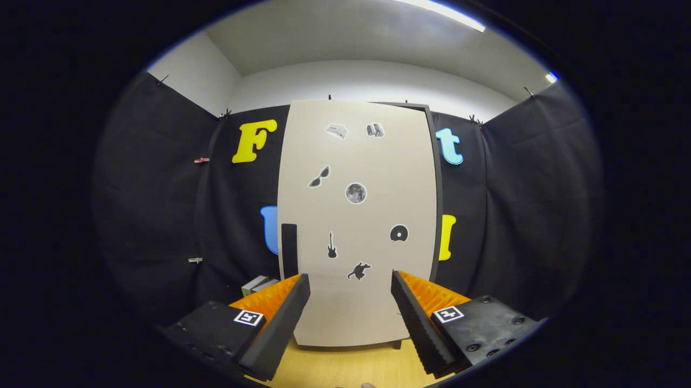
The surface at column 256, row 319 sits 0.058 meters from the camera.
distance from the surface at column 466, row 227 to the surface at column 473, row 208 is roughly 0.131 meters
The segment joining the surface at column 479, row 191 and the surface at column 350, row 96 has a length of 1.231 meters.
Of the surface at column 350, row 96 and the surface at column 466, row 227, the one with the larger depth is the surface at column 350, row 96.
Of the surface at column 388, row 99 and the surface at column 473, row 208, the one nearer the lens is the surface at column 473, row 208.
Measured from the camera, the surface at column 461, row 222 is 0.824 meters away.
In camera coordinates, the surface at column 479, row 191 has a depth of 0.818 meters.
